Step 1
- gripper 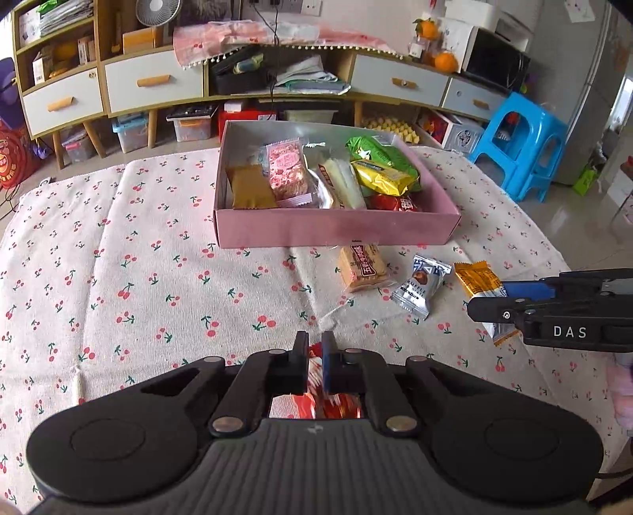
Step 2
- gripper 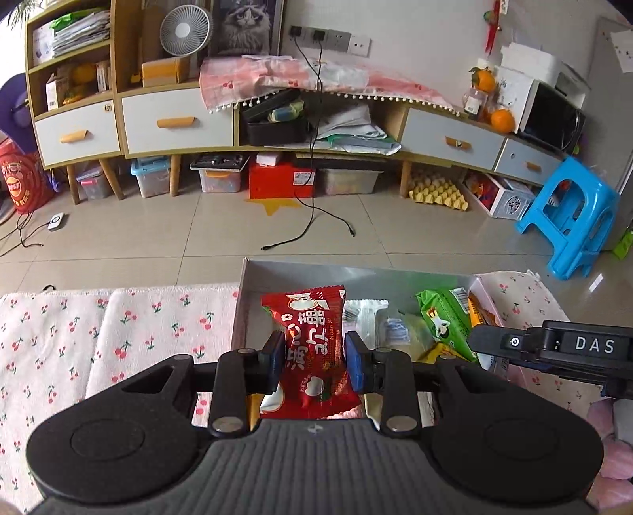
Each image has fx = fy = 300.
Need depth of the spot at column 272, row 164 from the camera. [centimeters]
roughly 92.3 cm
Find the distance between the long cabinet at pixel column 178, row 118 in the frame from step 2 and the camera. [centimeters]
roughly 73.4 cm
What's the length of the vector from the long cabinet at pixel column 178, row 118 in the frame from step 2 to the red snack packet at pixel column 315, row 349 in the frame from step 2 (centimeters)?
roughly 87.0 cm
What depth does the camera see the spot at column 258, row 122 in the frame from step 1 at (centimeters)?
roughly 35.5 cm
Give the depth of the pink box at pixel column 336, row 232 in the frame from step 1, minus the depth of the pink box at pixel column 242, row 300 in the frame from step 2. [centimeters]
4.1 cm
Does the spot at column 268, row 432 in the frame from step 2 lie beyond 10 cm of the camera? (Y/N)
N
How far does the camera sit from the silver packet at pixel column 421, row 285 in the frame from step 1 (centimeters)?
roughly 25.2 cm
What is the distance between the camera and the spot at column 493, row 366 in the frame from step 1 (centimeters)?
roughly 22.2 cm
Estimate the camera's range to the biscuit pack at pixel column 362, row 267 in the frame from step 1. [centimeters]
roughly 25.0 cm
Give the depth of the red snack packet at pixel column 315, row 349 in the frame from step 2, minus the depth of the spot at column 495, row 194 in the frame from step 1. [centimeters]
-27.1 cm
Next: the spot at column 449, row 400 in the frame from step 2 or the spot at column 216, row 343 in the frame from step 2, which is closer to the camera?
the spot at column 449, row 400 in the frame from step 2
